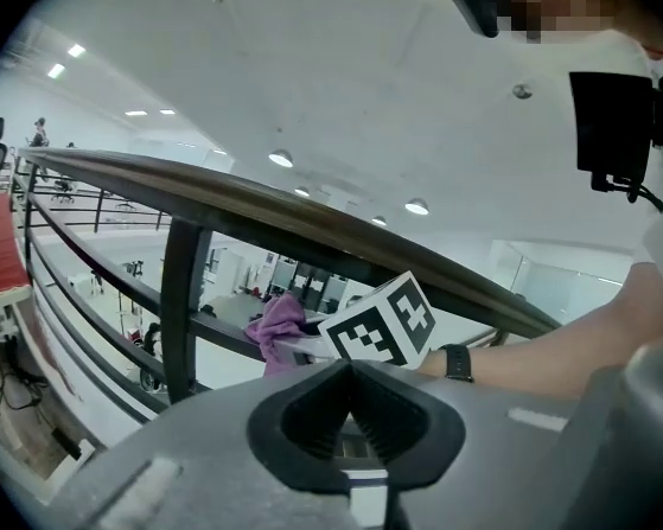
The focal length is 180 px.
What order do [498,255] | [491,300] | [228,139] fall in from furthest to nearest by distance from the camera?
[228,139], [498,255], [491,300]

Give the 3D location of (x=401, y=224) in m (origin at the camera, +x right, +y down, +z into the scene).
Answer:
(2.924, -1.723, 7.111)

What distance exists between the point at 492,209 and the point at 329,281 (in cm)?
692.6

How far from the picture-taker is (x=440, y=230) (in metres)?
4.40

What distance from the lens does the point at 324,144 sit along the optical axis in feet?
14.43

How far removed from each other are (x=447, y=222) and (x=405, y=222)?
2826 millimetres

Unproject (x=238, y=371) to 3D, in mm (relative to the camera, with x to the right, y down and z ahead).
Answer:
(-1190, 1334, 1936)

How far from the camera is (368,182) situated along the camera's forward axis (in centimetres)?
561.6

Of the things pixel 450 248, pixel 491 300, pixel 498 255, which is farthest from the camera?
pixel 450 248

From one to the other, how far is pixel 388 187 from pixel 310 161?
2.74 m

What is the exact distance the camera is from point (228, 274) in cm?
760.8

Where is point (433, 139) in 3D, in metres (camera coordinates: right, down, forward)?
(1.951, -2.507, 2.795)

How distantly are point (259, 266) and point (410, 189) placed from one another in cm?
685.6

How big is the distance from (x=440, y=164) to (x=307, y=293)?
726.2cm

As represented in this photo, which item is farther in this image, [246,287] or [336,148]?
[246,287]

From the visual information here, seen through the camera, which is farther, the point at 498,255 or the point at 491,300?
the point at 498,255

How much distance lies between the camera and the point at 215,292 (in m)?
7.43

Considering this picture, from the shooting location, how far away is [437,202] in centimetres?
472.9

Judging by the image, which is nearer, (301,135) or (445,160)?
(445,160)

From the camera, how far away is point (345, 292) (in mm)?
8537

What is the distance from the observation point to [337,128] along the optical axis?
3.65 m

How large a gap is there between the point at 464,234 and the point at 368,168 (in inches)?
126.22

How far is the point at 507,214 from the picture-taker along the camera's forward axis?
88.58 inches
